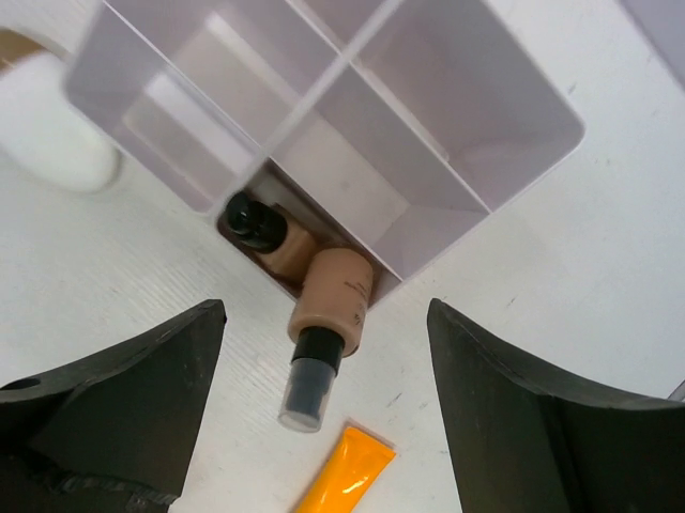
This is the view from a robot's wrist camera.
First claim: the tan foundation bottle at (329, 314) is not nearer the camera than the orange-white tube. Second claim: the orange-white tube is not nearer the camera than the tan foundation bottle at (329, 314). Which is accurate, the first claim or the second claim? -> The second claim
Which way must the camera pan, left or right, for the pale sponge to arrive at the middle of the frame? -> Left
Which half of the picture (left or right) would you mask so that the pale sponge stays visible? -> Right
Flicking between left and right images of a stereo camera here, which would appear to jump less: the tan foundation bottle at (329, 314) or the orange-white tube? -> The orange-white tube
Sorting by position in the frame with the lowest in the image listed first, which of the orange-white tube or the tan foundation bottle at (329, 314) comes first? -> The orange-white tube
